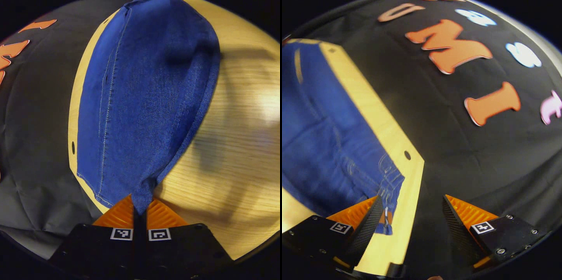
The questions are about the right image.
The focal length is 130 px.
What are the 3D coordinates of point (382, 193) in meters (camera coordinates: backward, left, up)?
(-0.288, 0.101, -0.160)

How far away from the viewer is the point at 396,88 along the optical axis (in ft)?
1.80

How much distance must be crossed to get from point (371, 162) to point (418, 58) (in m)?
0.54

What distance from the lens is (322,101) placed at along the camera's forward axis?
0.25 metres

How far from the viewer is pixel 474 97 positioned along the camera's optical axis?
512mm

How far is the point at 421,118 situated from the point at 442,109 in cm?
11.6

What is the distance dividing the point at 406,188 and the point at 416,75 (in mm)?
548

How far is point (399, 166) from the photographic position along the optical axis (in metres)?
0.46

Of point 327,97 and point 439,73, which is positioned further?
point 439,73

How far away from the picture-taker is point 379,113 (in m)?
0.55

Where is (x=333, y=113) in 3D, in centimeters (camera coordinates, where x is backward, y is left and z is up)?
(-27.8, 24.7, 8.7)

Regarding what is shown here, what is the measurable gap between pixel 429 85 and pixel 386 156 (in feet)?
1.30

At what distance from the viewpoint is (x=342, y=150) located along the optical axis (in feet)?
0.85

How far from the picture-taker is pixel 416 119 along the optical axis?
0.60 m

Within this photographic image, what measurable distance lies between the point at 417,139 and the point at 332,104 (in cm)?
45.3

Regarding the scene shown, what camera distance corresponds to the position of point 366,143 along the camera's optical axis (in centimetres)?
36.0

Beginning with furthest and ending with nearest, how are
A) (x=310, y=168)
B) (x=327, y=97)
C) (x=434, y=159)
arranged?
(x=434, y=159)
(x=327, y=97)
(x=310, y=168)

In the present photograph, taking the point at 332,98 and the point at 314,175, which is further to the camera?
the point at 332,98

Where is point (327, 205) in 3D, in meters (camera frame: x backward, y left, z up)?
(-0.148, 0.172, -0.138)

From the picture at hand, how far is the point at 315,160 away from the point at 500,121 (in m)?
0.72

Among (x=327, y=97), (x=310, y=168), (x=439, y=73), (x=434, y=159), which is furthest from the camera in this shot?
(x=434, y=159)

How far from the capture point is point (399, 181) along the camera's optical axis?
396mm

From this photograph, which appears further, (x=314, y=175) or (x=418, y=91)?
(x=418, y=91)
